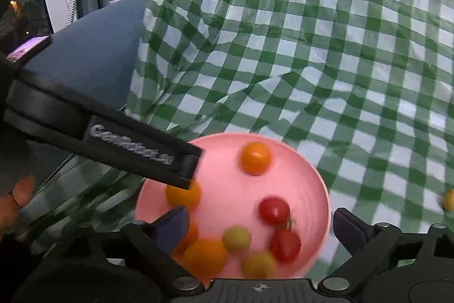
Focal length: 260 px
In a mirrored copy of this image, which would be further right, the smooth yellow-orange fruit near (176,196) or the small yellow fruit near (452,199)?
the smooth yellow-orange fruit
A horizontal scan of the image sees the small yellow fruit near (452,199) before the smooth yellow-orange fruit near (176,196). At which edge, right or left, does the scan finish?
left
